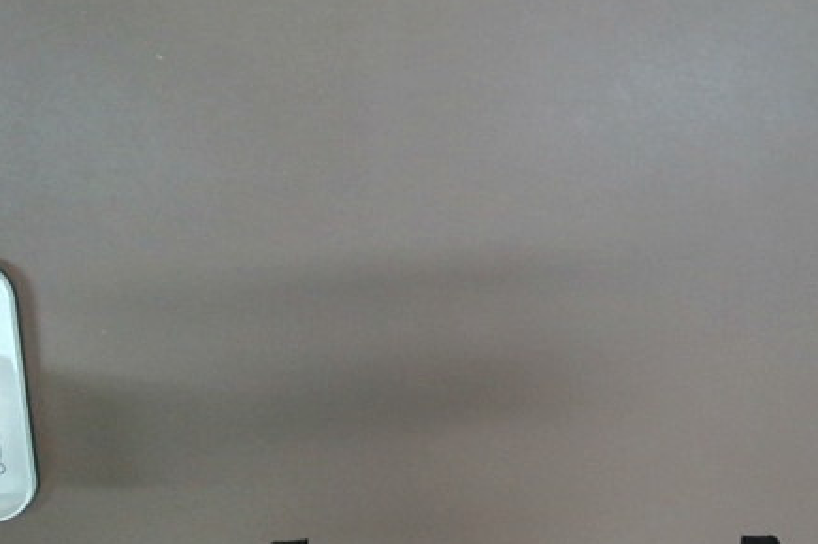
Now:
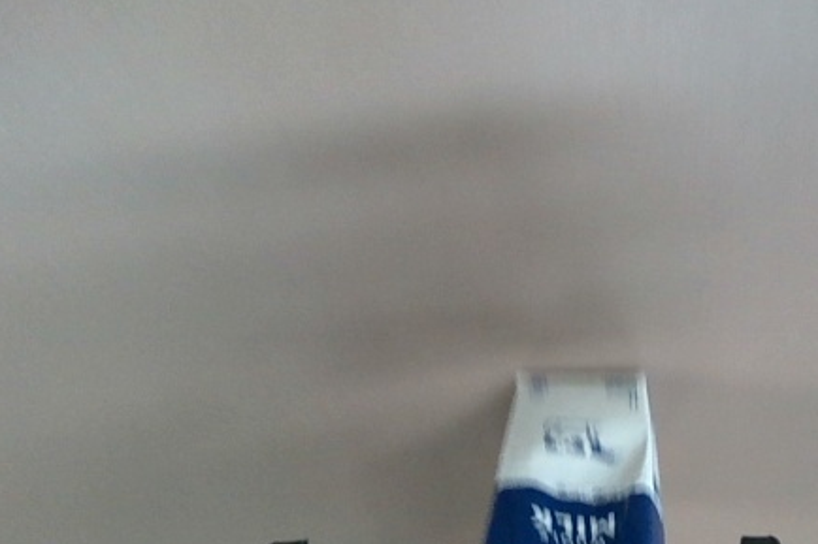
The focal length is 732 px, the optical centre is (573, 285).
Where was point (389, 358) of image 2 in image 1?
[416, 247]
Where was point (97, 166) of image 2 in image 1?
[221, 85]
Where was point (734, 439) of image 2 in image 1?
[671, 332]
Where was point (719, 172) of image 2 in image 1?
[668, 125]
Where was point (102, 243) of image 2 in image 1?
[215, 142]
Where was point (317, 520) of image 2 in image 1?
[344, 377]
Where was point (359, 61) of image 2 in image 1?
[421, 25]
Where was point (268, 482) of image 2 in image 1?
[310, 343]
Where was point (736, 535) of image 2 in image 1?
[669, 413]
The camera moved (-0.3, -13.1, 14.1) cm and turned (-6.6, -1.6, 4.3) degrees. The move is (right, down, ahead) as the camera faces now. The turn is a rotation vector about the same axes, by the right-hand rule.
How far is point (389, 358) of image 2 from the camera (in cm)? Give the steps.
In image 1: (416, 247)
Lens distortion: small
Corrected for the turn = (416, 247) rotated by (6.6, 1.6, -4.3) degrees = (430, 173)
Disparity in y = 173 - 358 = -185 px
Pixels from centre = 173 - 285 = -112 px
Depth = (focal length * move down - pixels from centre * move ahead) / disparity = (732 * (-13.1) - (-112) * 14.1) / (-185) = (-9589.2 - (-1579.2)) / (-185) = -8010 / (-185) = 43.3 cm
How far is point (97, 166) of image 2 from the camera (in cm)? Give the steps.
In image 1: (221, 85)
Lens distortion: small
Corrected for the turn = (221, 85) rotated by (6.6, 1.6, -4.3) degrees = (216, 22)
Disparity in y = 22 - 166 = -144 px
Pixels from centre = 22 - 285 = -263 px
Depth = (focal length * move down - pixels from centre * move ahead) / disparity = (732 * (-13.1) - (-263) * 14.1) / (-144) = (-9589.2 - (-3708.3)) / (-144) = -5880.9 / (-144) = 40.8 cm
